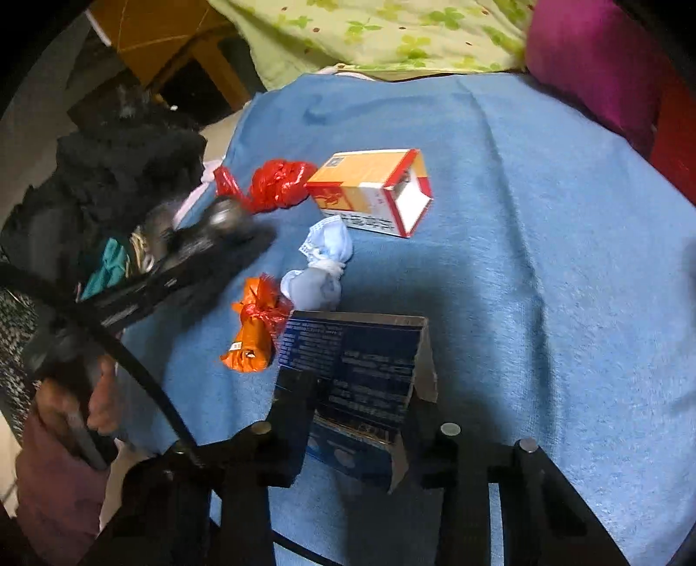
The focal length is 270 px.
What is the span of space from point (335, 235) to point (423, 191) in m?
0.071

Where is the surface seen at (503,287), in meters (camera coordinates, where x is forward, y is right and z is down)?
(0.131, 0.083, -0.011)

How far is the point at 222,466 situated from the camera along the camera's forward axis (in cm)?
6.1

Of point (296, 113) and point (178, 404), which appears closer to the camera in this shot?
point (178, 404)

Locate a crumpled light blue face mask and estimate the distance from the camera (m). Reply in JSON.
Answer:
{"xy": [322, 265], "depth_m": 0.168}

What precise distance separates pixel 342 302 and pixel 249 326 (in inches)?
2.61

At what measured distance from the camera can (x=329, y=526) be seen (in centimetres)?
10.6

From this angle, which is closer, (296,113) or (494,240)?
(494,240)

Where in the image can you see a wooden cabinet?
[173, 39]

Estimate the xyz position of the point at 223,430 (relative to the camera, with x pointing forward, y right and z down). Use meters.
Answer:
(0.164, -0.094, 0.090)

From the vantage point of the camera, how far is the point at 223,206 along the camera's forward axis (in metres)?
0.176

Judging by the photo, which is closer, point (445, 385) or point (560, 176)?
point (445, 385)

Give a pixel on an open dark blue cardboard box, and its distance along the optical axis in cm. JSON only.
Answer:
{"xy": [357, 370], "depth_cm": 10.4}

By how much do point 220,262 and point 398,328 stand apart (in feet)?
0.555

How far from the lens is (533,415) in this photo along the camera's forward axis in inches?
3.75

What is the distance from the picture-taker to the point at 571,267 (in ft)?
0.384

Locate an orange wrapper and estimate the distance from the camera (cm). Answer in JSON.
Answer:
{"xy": [255, 335], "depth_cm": 17.0}

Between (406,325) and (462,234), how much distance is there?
0.319 ft

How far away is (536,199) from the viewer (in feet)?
0.483

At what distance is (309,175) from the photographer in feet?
0.842

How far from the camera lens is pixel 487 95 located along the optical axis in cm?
26.0
